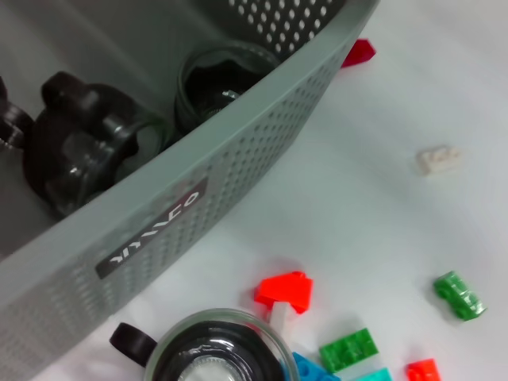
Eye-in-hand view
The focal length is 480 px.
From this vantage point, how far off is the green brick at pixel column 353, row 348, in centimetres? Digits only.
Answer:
28.9
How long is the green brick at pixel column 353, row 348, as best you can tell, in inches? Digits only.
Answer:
1.3
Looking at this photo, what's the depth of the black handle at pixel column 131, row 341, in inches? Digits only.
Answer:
9.6
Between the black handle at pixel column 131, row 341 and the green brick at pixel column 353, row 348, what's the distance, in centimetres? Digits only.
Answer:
13.0
